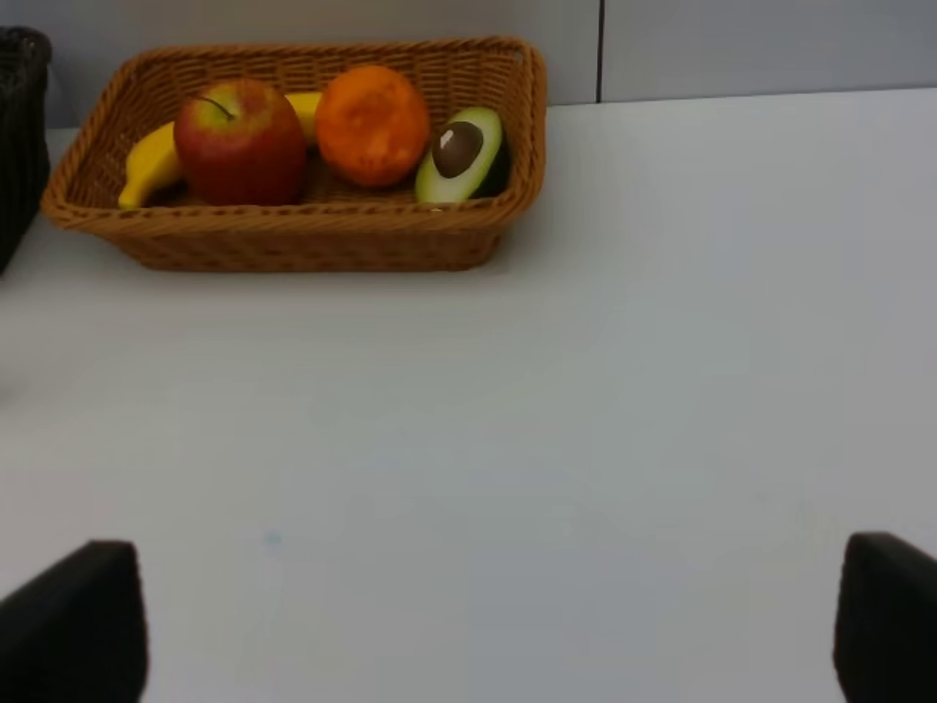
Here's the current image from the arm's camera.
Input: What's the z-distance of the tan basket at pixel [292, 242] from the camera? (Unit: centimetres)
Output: 51.9 cm.
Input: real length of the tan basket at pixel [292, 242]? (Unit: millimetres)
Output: 294 mm.
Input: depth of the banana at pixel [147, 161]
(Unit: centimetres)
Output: 55.7 cm.
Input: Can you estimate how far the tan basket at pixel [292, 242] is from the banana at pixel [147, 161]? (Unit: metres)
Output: 0.119 m.
